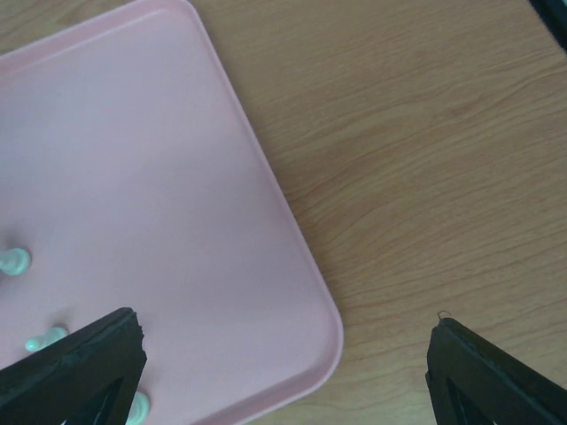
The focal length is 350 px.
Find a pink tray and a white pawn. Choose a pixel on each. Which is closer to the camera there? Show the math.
Pink tray: at (143, 198), depth ~ 23.8 cm
White pawn: at (32, 343), depth ~ 21.4 cm
Comparison: 21.4 < 23.8
Closer to the camera: white pawn
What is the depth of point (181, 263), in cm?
22.5
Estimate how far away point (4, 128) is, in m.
0.261
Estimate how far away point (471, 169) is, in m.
0.230
